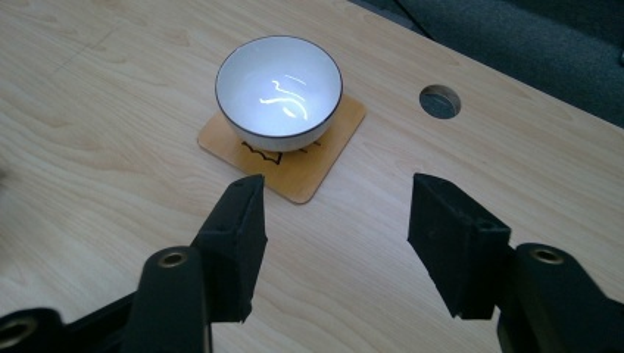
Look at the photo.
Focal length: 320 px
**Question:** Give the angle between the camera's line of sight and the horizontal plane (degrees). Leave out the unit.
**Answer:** 67

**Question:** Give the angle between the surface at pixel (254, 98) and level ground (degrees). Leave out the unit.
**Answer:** 8

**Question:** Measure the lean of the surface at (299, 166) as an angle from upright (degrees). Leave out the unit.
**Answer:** 89

